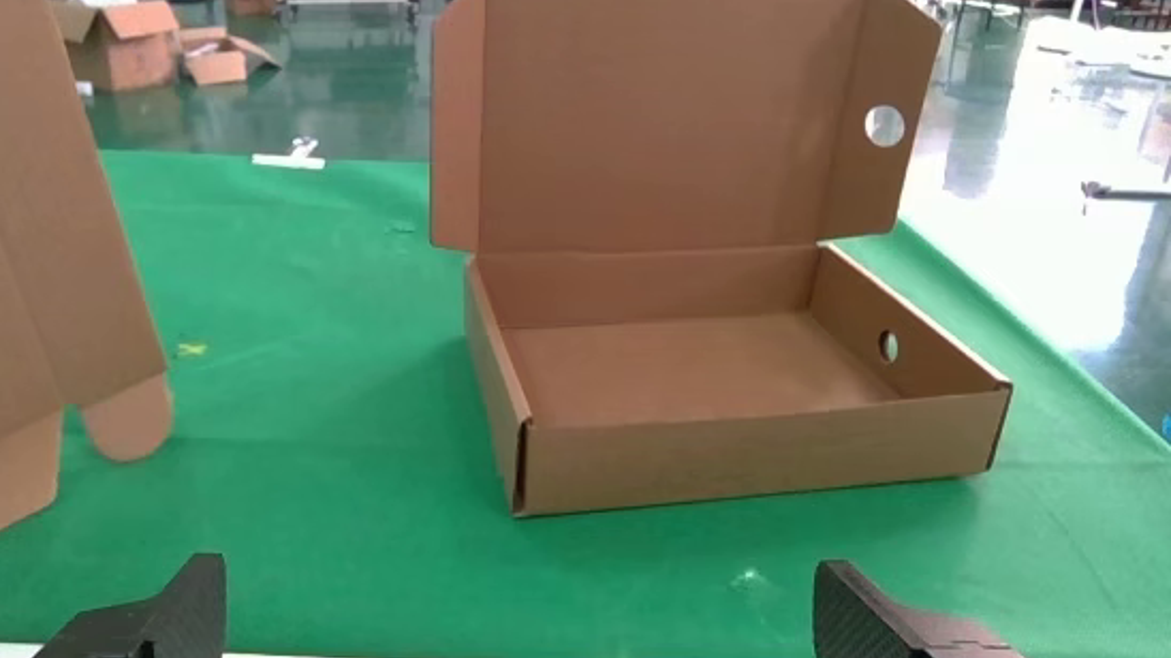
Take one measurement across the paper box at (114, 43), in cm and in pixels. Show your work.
Real span ≈ 30.0 cm
Opposite edges: (113, 91), (115, 7)
Span in pixels = √((115 − 113)² + (91 − 7)²) = 84 px
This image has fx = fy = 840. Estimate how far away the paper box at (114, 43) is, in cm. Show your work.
Depth = focal length × real span ÷ span in pixels = 840 × 30.0 ÷ 84 = 300.0 cm
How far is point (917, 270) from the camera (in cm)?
61.0
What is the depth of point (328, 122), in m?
2.998
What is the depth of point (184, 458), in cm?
39.9
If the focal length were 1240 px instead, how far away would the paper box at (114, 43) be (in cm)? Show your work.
Depth = focal length × real span ÷ span in pixels = 1240 × 30.0 ÷ 84 = 442.9 cm
